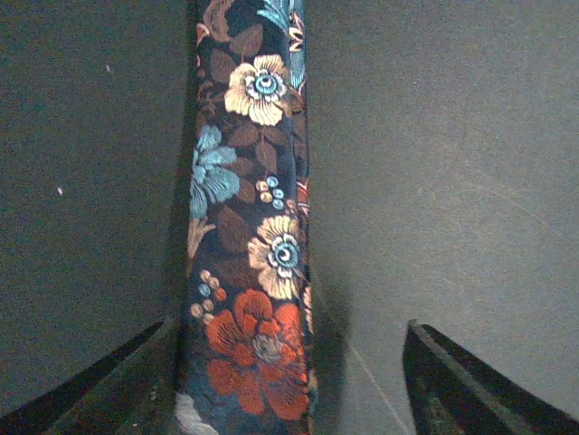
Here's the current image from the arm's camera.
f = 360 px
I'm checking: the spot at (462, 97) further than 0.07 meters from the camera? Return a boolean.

true

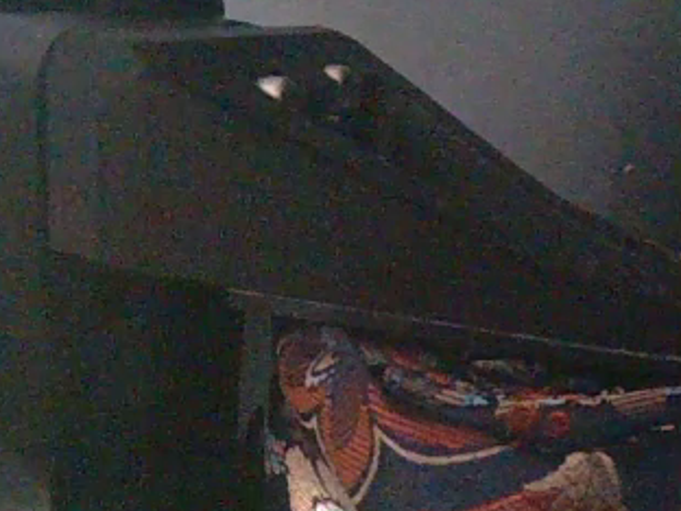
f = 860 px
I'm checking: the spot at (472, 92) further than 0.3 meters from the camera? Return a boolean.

false

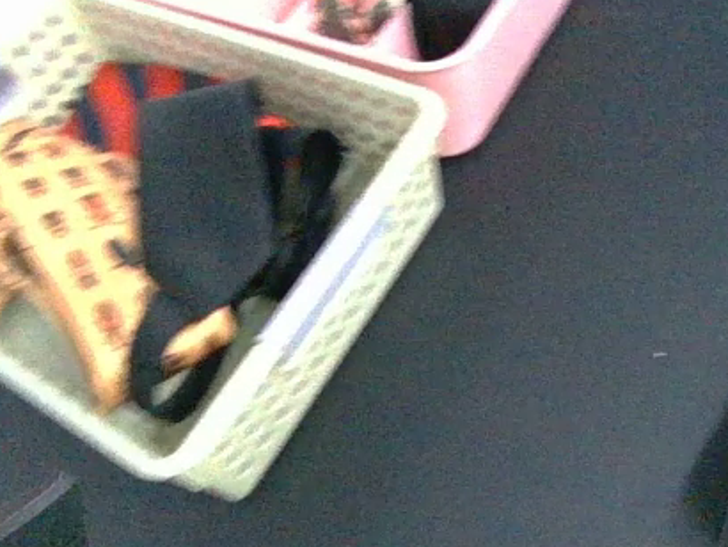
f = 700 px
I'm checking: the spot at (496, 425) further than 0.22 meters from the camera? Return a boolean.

true

